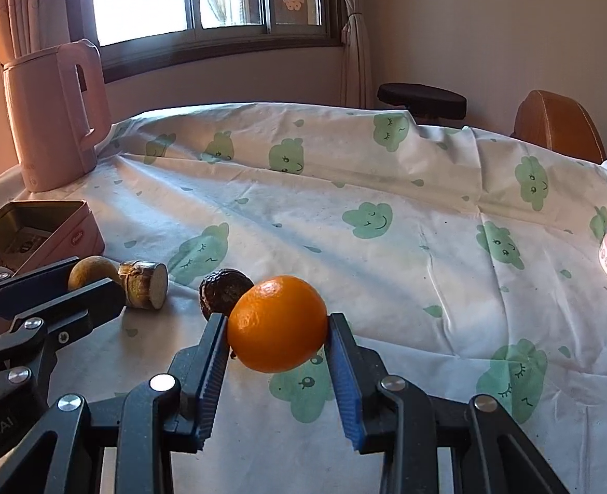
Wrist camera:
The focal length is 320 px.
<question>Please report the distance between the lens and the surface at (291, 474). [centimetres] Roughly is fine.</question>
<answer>The surface at (291, 474) has a depth from the camera of 12 cm.</answer>
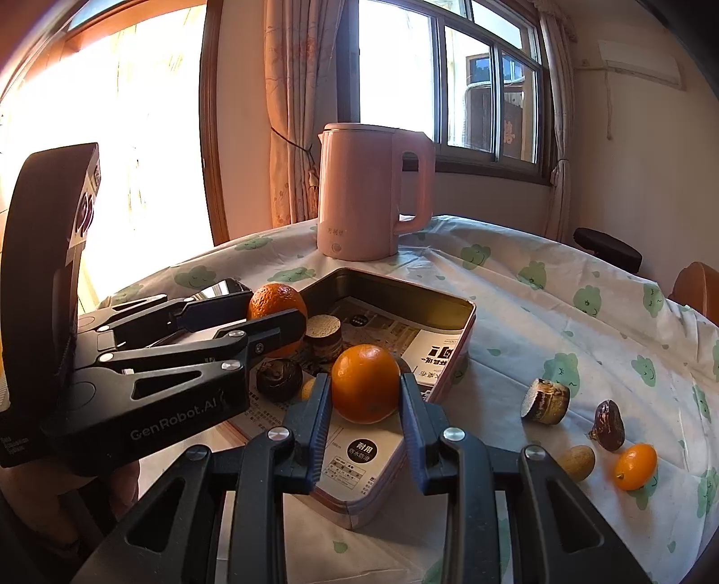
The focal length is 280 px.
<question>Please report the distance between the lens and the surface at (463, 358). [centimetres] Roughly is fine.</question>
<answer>The surface at (463, 358) has a depth from the camera of 22 cm.</answer>
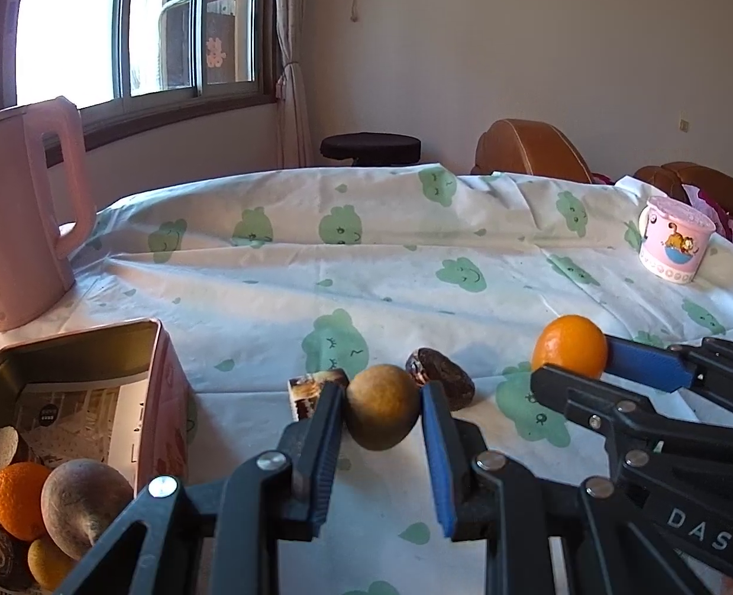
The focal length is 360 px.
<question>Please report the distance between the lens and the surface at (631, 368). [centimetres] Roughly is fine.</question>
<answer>The surface at (631, 368) has a depth from the camera of 13 cm.</answer>
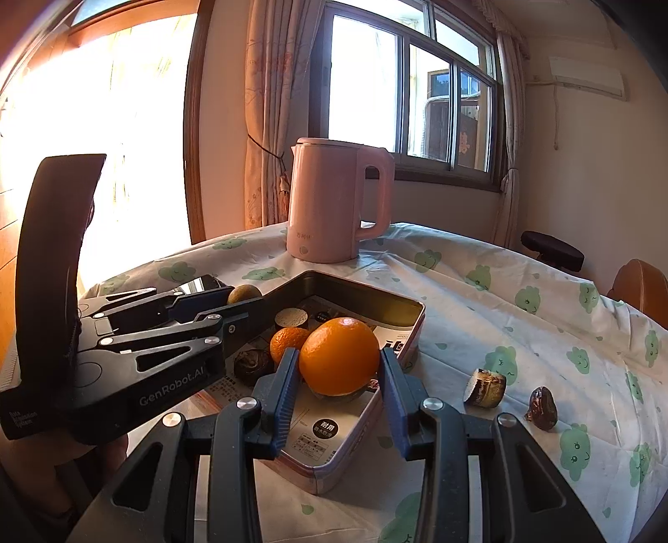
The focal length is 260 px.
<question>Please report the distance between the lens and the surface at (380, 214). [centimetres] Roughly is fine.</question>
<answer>The surface at (380, 214) has a depth from the camera of 42 cm.</answer>
